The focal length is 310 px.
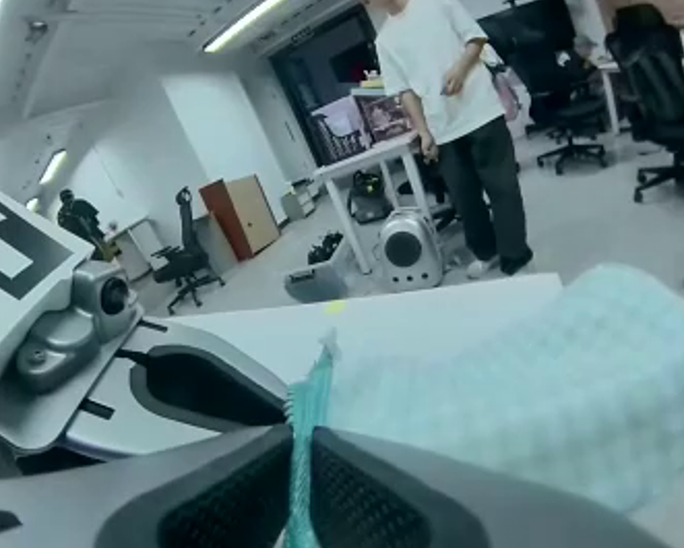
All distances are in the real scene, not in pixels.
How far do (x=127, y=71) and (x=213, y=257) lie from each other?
8.412ft

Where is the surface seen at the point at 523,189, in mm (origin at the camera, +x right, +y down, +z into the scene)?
(1474, -677, 2350)

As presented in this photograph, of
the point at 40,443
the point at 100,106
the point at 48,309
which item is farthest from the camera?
the point at 100,106

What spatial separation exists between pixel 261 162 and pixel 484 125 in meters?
3.552

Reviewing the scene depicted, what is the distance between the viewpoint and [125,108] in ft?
10.256

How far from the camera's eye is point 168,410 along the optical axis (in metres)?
0.107

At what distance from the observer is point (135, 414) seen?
98 mm

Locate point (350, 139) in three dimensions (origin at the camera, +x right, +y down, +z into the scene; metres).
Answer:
(0.057, -0.759, 1.700)

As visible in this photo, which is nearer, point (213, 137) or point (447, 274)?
point (447, 274)

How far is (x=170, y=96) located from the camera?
9.650ft

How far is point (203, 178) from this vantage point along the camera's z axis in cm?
333.0

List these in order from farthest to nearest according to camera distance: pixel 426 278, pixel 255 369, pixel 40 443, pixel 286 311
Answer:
pixel 426 278
pixel 286 311
pixel 255 369
pixel 40 443

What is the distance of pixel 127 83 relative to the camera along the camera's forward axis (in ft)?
9.626

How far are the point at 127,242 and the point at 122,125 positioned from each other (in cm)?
175.8

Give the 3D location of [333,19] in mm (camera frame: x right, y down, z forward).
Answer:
(-26, -3850, 4009)

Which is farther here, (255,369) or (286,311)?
(286,311)

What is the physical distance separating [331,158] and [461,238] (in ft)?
3.185

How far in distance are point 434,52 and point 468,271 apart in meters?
1.052

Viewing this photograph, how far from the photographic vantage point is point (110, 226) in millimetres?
4259

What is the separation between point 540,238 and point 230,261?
3173 mm

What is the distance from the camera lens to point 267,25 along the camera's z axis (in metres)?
3.609

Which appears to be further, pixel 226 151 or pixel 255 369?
pixel 226 151

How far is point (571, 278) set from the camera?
51.65 inches
